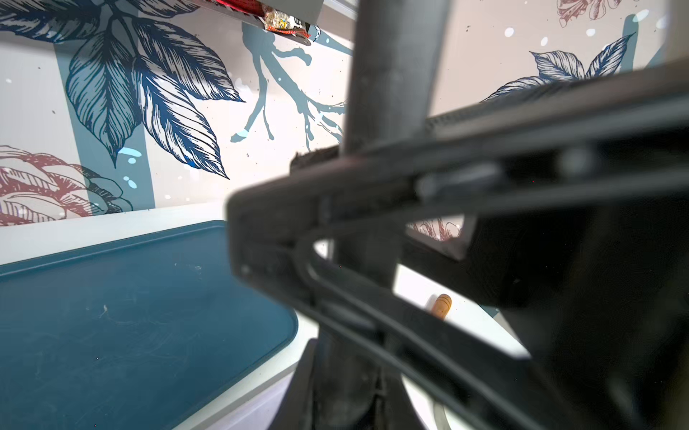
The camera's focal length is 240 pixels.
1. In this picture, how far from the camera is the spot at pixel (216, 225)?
Close to 466 mm.
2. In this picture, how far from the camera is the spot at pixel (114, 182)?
Close to 412 mm.
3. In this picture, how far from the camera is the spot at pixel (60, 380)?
Close to 241 mm.
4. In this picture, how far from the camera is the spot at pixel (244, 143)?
Close to 532 mm.
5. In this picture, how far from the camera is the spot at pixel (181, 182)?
Close to 485 mm.
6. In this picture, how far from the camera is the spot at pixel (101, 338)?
Close to 278 mm.
